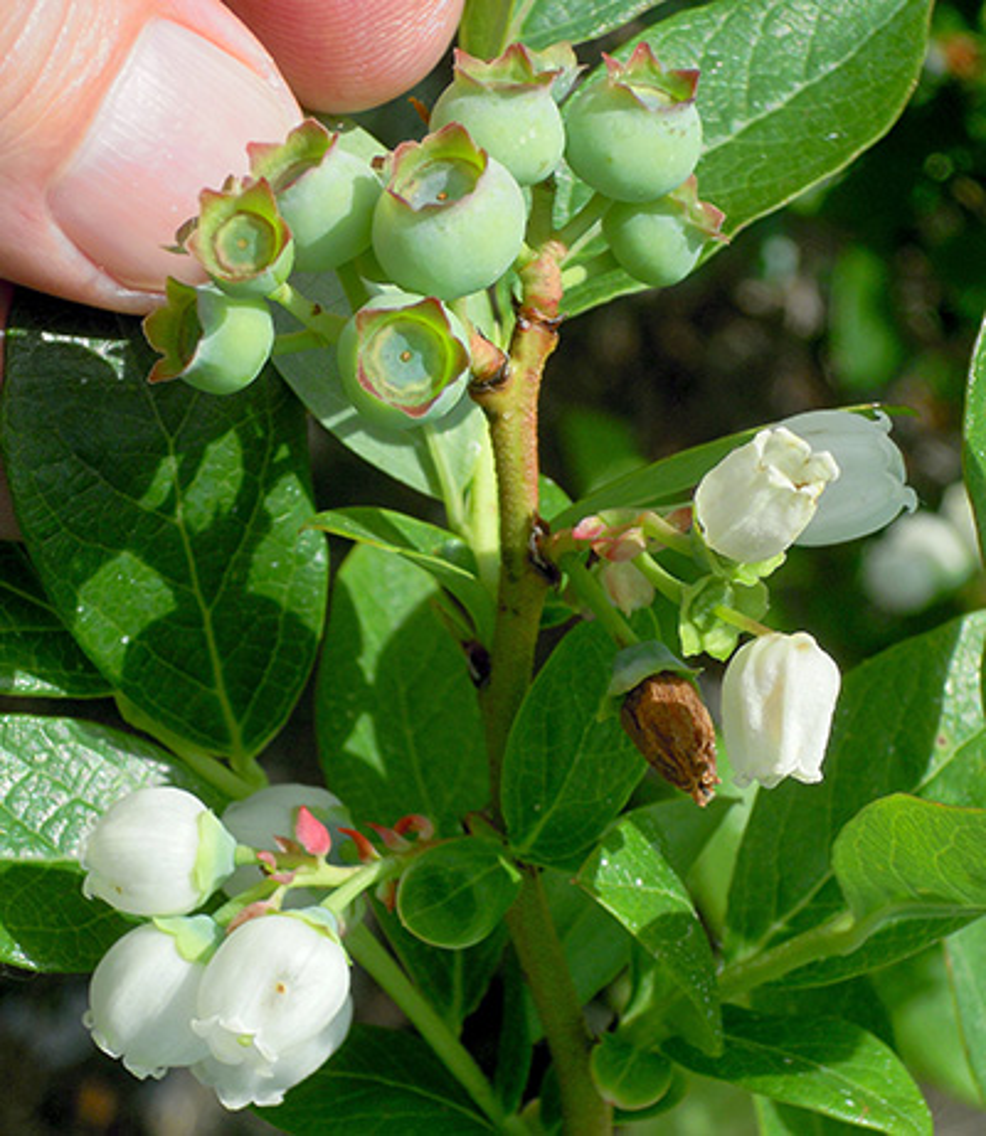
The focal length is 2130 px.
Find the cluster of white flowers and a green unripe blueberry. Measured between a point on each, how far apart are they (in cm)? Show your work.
Cluster of white flowers: pixel (765, 526), depth ≈ 12.3 cm
Green unripe blueberry: pixel (447, 218), depth ≈ 12.2 cm
Offset across the image ≈ 2.5 cm
Depth offset = 12.3 − 12.2 = 0.1 cm
Distance = √(offset across the image² + depth offset²) = √(2.5² + 0.1²) = 2.5 cm
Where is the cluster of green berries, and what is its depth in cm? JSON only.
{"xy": [437, 223], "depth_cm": 12.2}
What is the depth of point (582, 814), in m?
0.143
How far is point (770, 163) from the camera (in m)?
0.157
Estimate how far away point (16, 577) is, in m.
0.159
